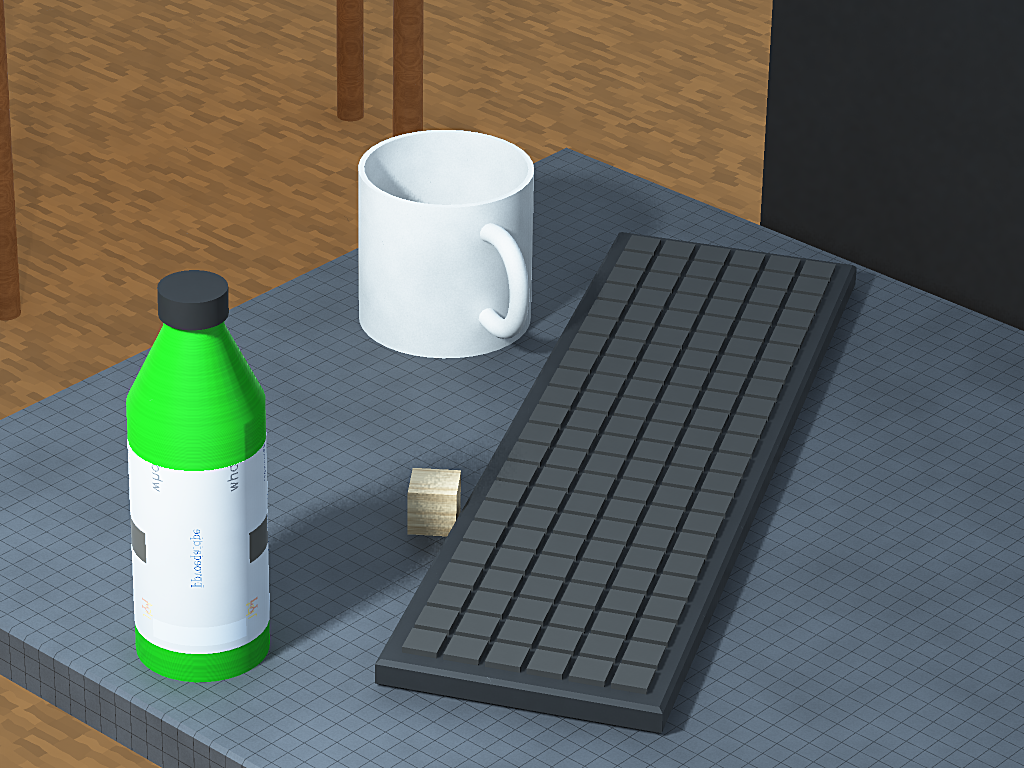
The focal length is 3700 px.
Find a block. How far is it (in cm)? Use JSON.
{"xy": [433, 501], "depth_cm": 173.1}
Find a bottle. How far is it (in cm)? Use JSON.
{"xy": [198, 492], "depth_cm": 158.3}
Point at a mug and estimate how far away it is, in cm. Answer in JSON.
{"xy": [445, 252], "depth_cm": 186.0}
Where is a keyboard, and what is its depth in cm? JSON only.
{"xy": [623, 486], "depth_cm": 175.0}
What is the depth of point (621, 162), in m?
3.764
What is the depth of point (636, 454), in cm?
177.6
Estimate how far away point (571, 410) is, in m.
1.817
